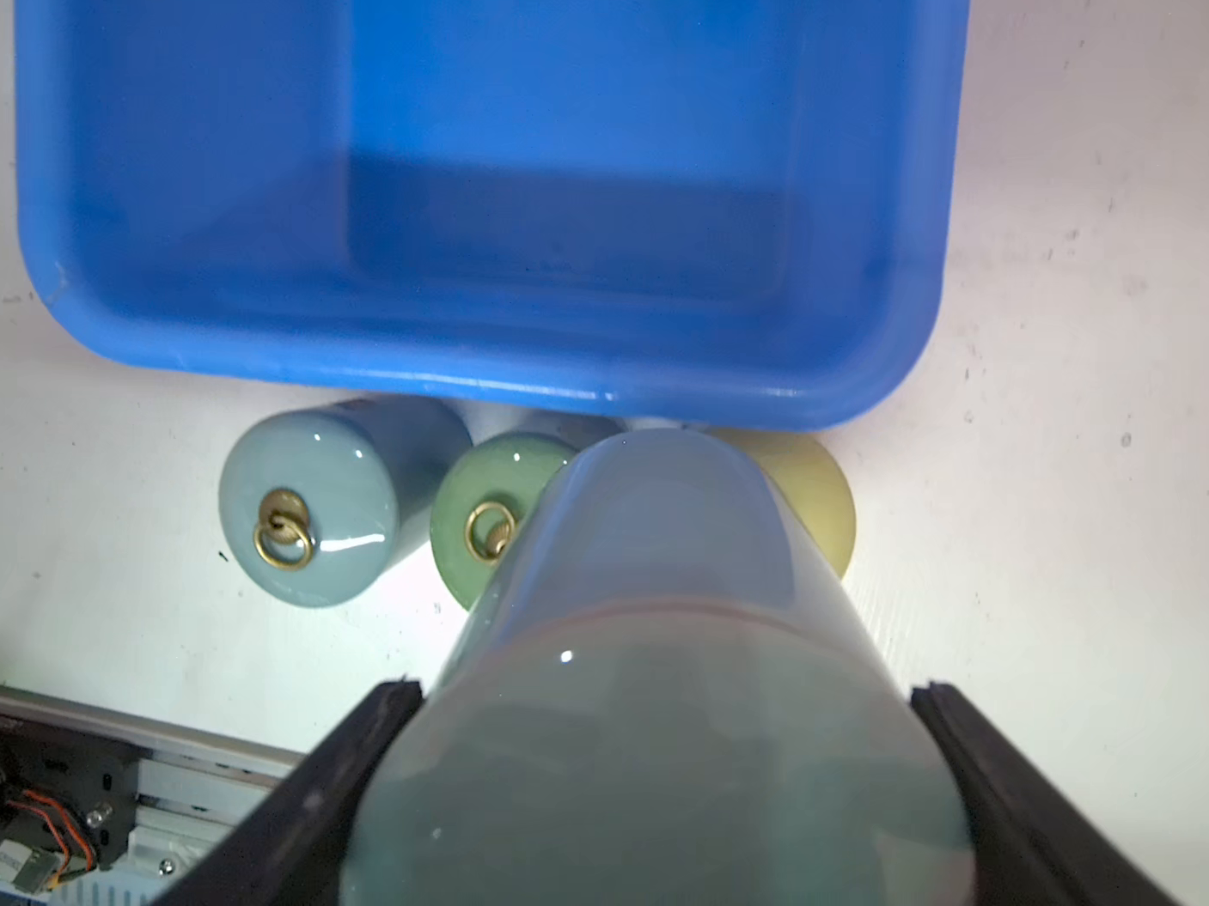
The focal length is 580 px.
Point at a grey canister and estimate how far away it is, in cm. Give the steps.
Location: (329, 482)
Endpoints: (331, 406), (366, 587)
Apparent size = √((366 − 331)² + (587 − 406)²) = 184 px
Physical size ≈ 7.5 cm
Depth = focal length × physical size / apparent size = 580 × 7.5 / 184 = 23.6 cm
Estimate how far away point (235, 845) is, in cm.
6.2
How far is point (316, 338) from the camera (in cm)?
20.1
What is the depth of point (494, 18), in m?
0.305
